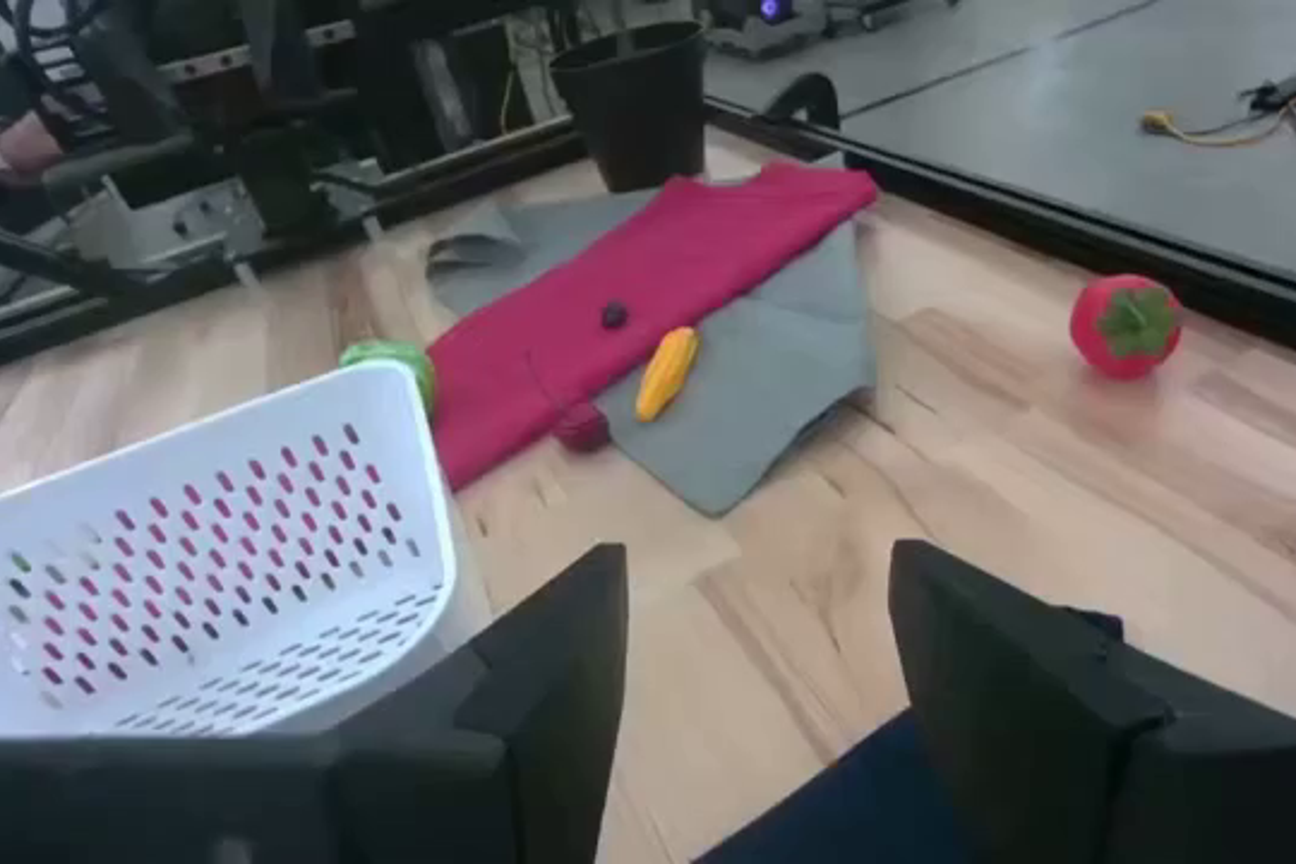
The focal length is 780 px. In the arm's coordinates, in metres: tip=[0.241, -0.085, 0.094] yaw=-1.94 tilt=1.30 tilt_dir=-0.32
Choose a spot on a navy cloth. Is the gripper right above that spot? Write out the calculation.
Navy cloth: pixel (867, 814)
Spot straight below the gripper: below the picture
Error right in the picture ≈ 0.015 m
Error up in the picture ≈ 0.021 m
Picture right, in the arm's axes = (cos(yaw), sin(yaw)) = (cos(-1.94), sin(-1.94)) = (-0.361, -0.933)
Picture up, in the arm's axes = (-sin(yaw), cos(yaw)) = (0.933, -0.361)
Move = error right · picture right + error up · picture up = 0.015 · (-0.361, -0.933) + 0.021 · (0.933, -0.361) = (0.014, -0.022) m
Goal = tip + move = (0.241, -0.085) + (0.014, -0.022) = (0.255, -0.107) m
Distance to move = √(0.014² + (-0.022)²) = 0.026 m
Lined up (within 0.02 m)? 0.026 ≥ 0.02, so no
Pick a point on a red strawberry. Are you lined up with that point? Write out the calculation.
Red strawberry: pixel (1124, 325)
Spot straight below the gripper: below the picture
Error right in the picture ≈ 0.143 m
Error up in the picture ≈ 0.185 m
Picture right, in the arm's axes = (cos(yaw), sin(yaw)) = (cos(-1.94), sin(-1.94)) = (-0.361, -0.933)
Picture up, in the arm's axes = (-sin(yaw), cos(yaw)) = (0.933, -0.361)
Move = error right · picture right + error up · picture up = 0.143 · (-0.361, -0.933) + 0.185 · (0.933, -0.361) = (0.121, -0.200) m
Goal = tip + move = (0.241, -0.085) + (0.121, -0.200) = (0.362, -0.285) m
Distance to move = √(0.121² + (-0.200)²) = 0.234 m
Lined up (within 0.02 m)? 0.234 ≥ 0.02, so no
